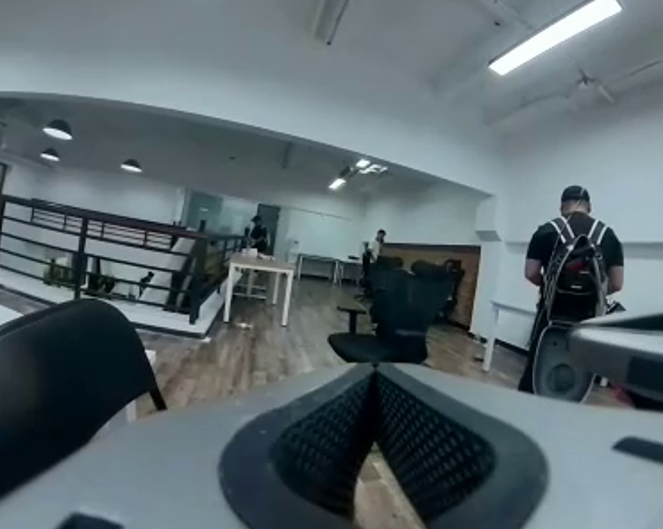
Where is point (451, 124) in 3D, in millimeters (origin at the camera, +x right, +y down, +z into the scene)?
(1660, -1967, 3231)

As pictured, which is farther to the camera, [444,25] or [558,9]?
[444,25]

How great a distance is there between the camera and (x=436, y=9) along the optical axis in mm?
1895

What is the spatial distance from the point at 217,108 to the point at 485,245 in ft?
13.649

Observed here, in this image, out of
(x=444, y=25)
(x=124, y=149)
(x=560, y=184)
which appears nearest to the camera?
(x=444, y=25)

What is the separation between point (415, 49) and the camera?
2.552 m

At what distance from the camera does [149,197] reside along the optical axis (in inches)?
196.48

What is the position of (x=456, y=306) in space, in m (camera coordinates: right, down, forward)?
(2.166, 0.780, 4.425)

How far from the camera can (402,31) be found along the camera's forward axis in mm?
2322

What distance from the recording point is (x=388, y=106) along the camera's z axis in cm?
301.5

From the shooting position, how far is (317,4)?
2218 mm

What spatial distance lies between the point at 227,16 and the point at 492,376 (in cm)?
508.2

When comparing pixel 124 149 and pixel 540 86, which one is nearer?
pixel 540 86

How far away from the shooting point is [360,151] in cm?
299.9

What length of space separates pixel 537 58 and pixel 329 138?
2.612 metres

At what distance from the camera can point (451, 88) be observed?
279.5 centimetres

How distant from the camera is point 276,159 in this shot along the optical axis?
5259mm

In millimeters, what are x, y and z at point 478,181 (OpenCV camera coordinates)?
(2099, -1175, 3399)

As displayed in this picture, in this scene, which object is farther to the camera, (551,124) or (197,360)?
(551,124)

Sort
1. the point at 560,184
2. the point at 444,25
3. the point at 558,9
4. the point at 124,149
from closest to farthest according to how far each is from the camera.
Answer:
the point at 558,9 < the point at 444,25 < the point at 560,184 < the point at 124,149

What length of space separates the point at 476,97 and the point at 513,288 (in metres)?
2.808

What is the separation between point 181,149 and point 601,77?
22.114ft

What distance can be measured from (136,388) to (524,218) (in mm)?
4108
